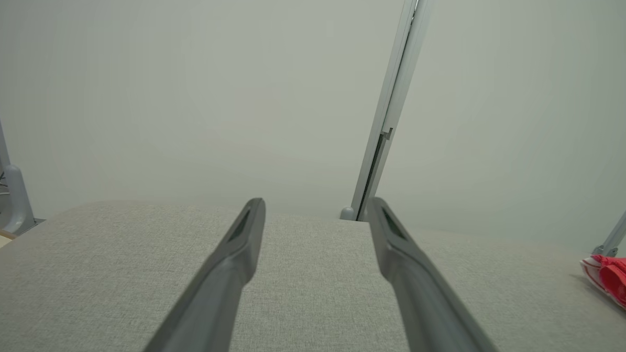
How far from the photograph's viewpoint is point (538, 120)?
731 mm

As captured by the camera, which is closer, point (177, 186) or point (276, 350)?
point (276, 350)

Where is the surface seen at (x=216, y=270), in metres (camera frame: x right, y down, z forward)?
(-0.027, 0.026, 0.070)

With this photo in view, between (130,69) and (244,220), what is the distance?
0.720 m

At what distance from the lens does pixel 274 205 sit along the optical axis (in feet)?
2.527

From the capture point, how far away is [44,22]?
56.8 cm

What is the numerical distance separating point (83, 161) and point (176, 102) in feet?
1.023

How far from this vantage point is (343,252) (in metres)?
0.354

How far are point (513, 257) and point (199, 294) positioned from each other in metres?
0.557

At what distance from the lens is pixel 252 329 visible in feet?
0.732

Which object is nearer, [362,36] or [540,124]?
[362,36]

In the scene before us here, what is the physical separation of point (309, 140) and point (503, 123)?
57.3 centimetres

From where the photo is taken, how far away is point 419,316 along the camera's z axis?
0.060 meters

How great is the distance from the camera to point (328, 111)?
0.691 meters

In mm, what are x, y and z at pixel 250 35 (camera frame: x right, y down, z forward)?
(-146, -329, 616)

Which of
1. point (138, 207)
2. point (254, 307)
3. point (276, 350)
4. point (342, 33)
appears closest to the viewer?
point (276, 350)

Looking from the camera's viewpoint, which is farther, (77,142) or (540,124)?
(540,124)

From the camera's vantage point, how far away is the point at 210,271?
0.229ft

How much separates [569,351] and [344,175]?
0.577 m

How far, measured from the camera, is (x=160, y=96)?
646 millimetres

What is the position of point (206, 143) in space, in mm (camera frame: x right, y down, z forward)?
(-285, -85, 697)

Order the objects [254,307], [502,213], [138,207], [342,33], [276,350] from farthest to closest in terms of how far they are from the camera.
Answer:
1. [502,213]
2. [342,33]
3. [138,207]
4. [254,307]
5. [276,350]

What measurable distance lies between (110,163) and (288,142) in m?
0.484
